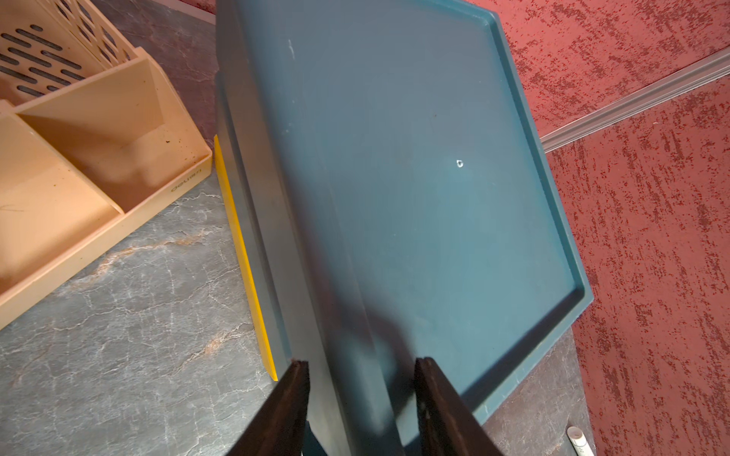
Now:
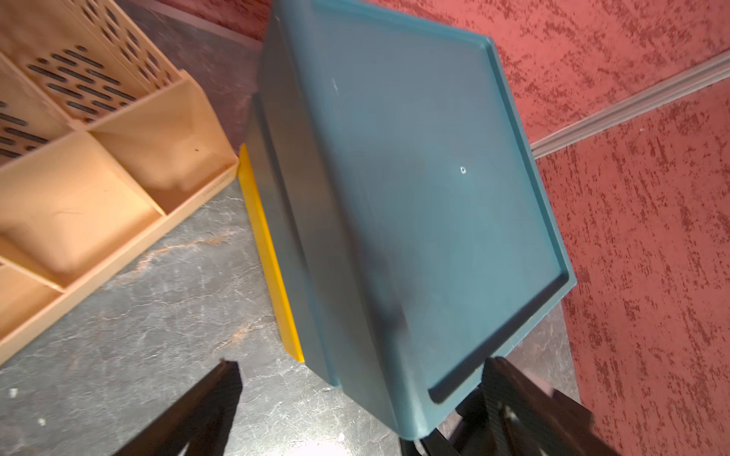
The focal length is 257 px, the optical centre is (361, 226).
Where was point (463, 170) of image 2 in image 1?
[460, 163]
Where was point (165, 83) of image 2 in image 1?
[122, 63]
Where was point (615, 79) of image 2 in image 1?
[627, 68]
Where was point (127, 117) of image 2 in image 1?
[69, 100]
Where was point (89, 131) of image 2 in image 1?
[19, 115]
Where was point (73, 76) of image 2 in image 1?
[25, 58]
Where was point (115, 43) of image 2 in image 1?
[72, 21]
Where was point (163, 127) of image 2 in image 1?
[123, 114]
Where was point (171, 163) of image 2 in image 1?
[136, 156]
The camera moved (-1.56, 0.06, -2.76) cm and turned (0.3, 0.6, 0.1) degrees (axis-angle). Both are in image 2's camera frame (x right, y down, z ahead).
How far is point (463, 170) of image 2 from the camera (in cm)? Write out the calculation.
In image 1: (460, 163)
Lens distortion: small
Corrected for the turn = (460, 163) rotated by (-0.3, -0.6, -0.1) degrees = (457, 165)
Disparity in x = 457 − 463 = -6 px, too small to triangulate
Estimated depth ≈ 16.8 cm
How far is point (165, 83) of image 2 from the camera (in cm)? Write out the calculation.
In image 1: (122, 63)
Lens distortion: small, but non-square pixels can throw off triangulation
Estimated depth ≈ 24.2 cm
